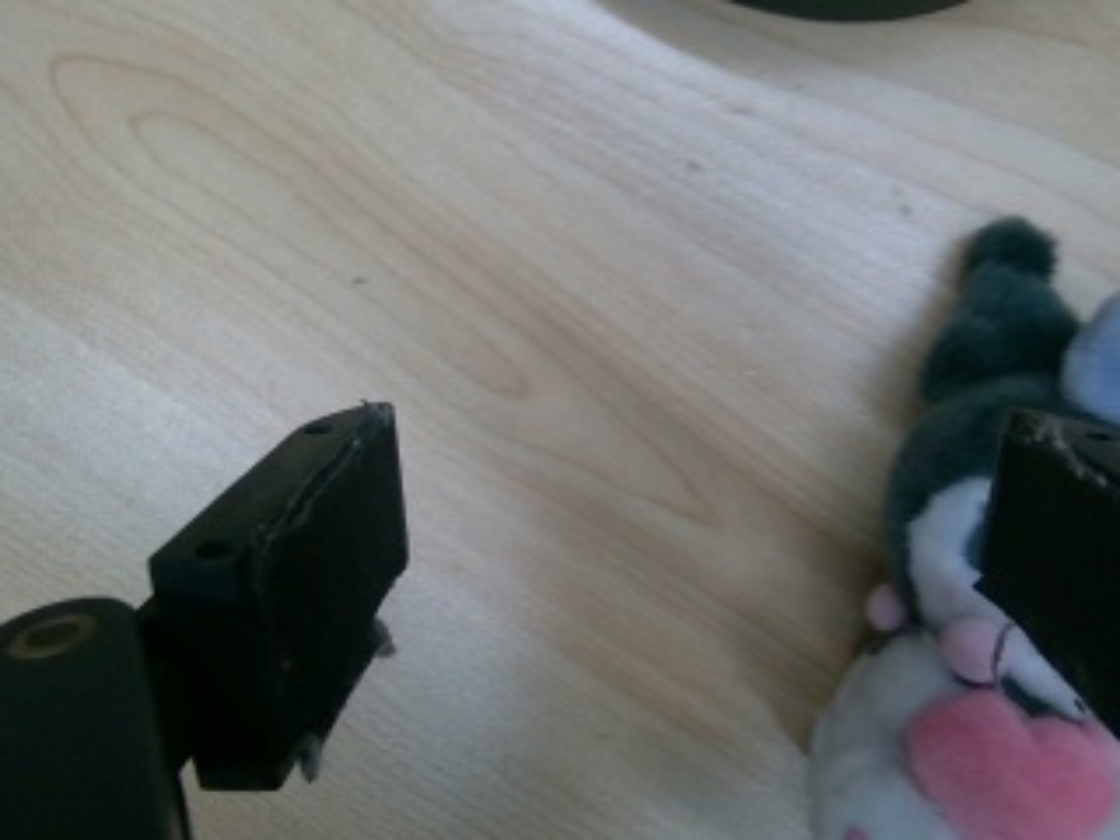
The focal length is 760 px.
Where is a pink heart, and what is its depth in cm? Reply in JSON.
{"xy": [1020, 775], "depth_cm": 11.2}
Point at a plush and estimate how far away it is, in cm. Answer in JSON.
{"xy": [960, 747], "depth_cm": 11.6}
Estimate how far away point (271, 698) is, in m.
0.067
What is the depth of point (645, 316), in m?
0.166
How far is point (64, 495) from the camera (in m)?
0.163
